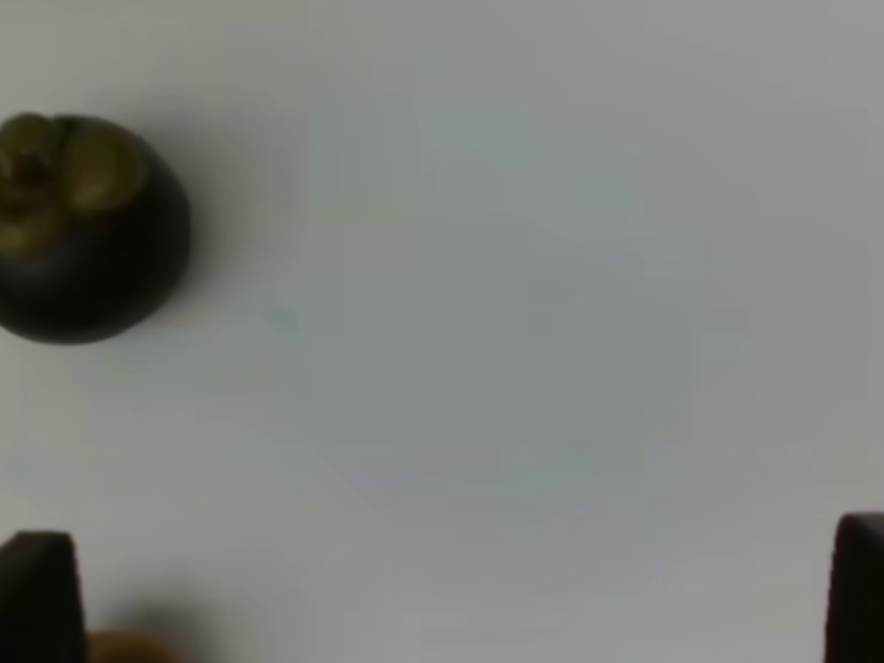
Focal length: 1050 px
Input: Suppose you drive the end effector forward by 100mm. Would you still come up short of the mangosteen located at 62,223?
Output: Yes.
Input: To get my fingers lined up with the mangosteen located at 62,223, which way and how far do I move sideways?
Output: 0.090m left.
